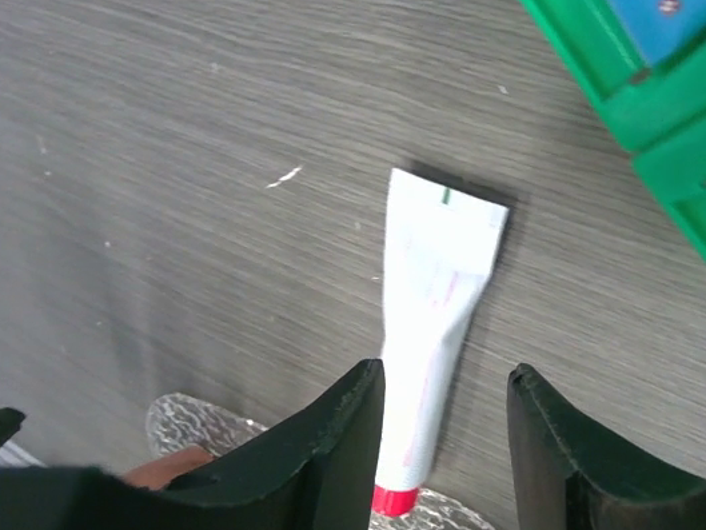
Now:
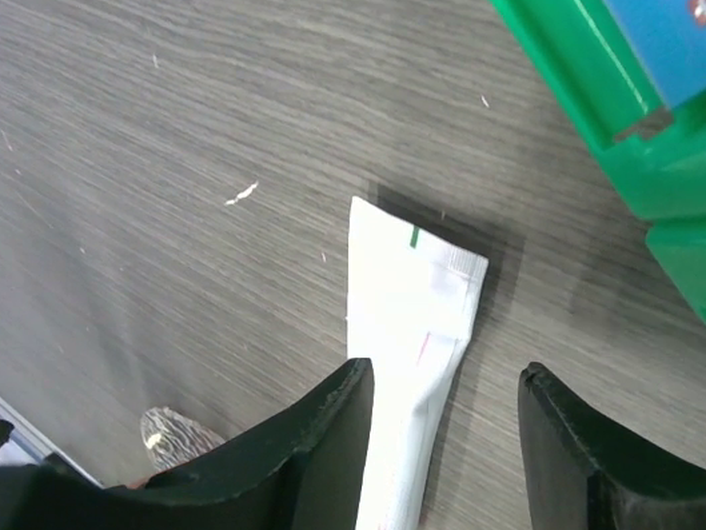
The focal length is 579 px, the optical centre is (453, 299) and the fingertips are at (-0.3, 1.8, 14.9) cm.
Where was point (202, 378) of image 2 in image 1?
[221, 356]
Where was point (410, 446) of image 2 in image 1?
[428, 392]
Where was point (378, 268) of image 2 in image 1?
[415, 227]
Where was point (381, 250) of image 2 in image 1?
[417, 210]
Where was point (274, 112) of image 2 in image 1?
[323, 106]
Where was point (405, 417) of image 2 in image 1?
[424, 366]
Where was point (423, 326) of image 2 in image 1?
[452, 268]
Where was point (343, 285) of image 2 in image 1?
[374, 249]
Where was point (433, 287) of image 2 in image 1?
[464, 233]
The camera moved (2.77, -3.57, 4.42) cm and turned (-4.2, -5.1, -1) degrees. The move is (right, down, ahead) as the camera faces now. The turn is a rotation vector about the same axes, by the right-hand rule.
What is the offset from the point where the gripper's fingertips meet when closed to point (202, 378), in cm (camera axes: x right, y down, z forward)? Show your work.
In image 1: (221, 356)
Lens distortion: small
Corrected for the turn = (221, 356) rotated by (4.2, 5.1, 1) degrees = (279, 309)
Parallax in x = 279 − 202 = 77 px
Pixels from centre = 279 − 453 = -174 px
Depth = (focal length × move right − pixels from centre × move ahead) ÷ parallax = (579 × 2.77 − (-174) × 4.42) ÷ 77 = (1603.83 − (-769.08)) ÷ 77 = 2372.91 ÷ 77 = 30.8 cm
Right of the camera = (x − centre x) × depth ÷ focal length = (202 − 453) × 30.8 ÷ 579 = -13.4 cm
Down from the camera = (y − centre y) × depth ÷ focal length = (378 − 299) × 30.8 ÷ 579 = 4.2 cm
Offset = (right, down, depth) − fingertips = (-13.4, 4.2, 30.8) − (-0.3, 1.8, 14.9) = (-13.1, 2.4, 15.9) cm
Between the fingers? no
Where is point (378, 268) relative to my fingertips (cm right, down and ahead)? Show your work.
In image 1: (415, 227)
Lens distortion: small
Corrected for the turn = (415, 227) rotated by (4.2, 5.1, 1) degrees = (468, 183)
Parallax in x = 468 − 378 = 90 px
Pixels from centre = 468 − 453 = 15 px
Depth = (focal length × move right − pixels from centre × move ahead) ÷ parallax = (579 × 2.77 − 15 × 4.42) ÷ 90 = (1603.83 − 66.3) ÷ 90 = 1537.53 ÷ 90 = 17.1 cm
Right of the camera = (x − centre x) × depth ÷ focal length = (378 − 453) × 17.1 ÷ 579 = -2.2 cm
Down from the camera = (y − centre y) × depth ÷ focal length = (268 − 299) × 17.1 ÷ 579 = -0.9 cm
Offset = (right, down, depth) − fingertips = (-2.2, -0.9, 17.1) − (-0.3, 1.8, 14.9) = (-1.9, -2.7, 2.2) cm
Between the fingers? no
